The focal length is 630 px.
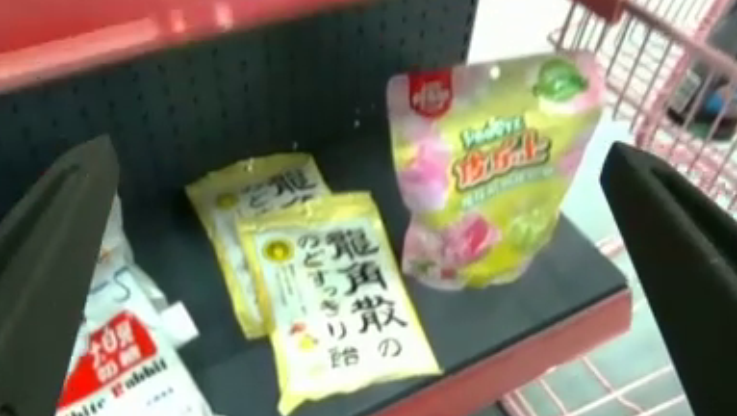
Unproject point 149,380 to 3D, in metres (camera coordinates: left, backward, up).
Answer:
(0.164, -0.460, -0.128)

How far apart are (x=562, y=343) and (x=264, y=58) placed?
0.37 meters

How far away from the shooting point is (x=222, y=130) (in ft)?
1.99

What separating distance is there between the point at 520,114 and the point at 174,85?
298 mm

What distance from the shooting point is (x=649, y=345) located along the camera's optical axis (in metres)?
1.10

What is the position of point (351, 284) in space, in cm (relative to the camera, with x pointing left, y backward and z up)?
(1.6, -54.2, -6.5)

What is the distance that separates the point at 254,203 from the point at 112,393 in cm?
22.0

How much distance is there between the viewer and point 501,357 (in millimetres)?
547

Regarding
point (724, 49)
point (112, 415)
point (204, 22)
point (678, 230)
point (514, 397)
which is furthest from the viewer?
point (514, 397)

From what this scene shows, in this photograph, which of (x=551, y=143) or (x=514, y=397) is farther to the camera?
(x=514, y=397)

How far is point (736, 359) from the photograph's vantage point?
9.5 centimetres

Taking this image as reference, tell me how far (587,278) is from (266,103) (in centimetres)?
34.4

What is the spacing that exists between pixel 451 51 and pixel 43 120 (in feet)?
1.37

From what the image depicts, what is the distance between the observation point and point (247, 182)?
62.9 centimetres

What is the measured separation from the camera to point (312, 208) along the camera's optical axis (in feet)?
1.96

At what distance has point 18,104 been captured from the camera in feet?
1.60

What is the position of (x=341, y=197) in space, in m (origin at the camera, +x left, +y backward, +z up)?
(0.027, -0.610, 0.010)

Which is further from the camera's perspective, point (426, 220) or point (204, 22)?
point (426, 220)

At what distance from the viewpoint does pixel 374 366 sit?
50.4 cm

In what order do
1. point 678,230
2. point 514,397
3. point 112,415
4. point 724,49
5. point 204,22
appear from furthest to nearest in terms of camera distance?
point 514,397
point 724,49
point 112,415
point 204,22
point 678,230

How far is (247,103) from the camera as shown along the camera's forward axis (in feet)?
1.98

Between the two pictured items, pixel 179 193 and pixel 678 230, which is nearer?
pixel 678 230

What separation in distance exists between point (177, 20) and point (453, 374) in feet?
1.39
